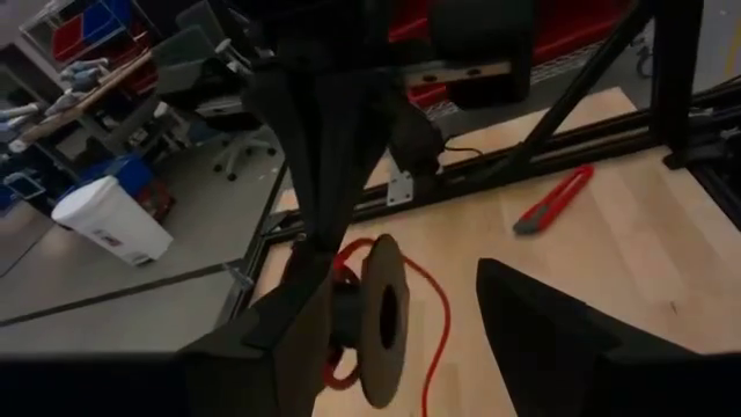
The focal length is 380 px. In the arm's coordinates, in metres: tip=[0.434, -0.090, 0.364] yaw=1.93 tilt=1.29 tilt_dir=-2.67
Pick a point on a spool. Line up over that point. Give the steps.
Spool: at (382, 319)
Going straight down, the gripper lands: below the image
Error right in the image ≈ -0.022 m
Error up in the image ≈ 0.018 m
Image right, in the arm's axes = (cos(yaw), sin(yaw)) = (cos(1.93), sin(1.93)) = (-0.352, 0.936)
Image up, in the arm's axes = (-sin(yaw), cos(yaw)) = (-0.936, -0.352)
Move = error right × image right + error up × image up = -0.022 × (-0.352, 0.936) + 0.018 × (-0.936, -0.352) = (-0.009, -0.027) m
Target = tip + move = (0.434, -0.090) + (-0.009, -0.027) = (0.425, -0.117) m
Distance to move = √((-0.009)² + (-0.027)²) = 0.028 m
Already lined up (within 0.02 m)? 0.028 ≥ 0.02, so no
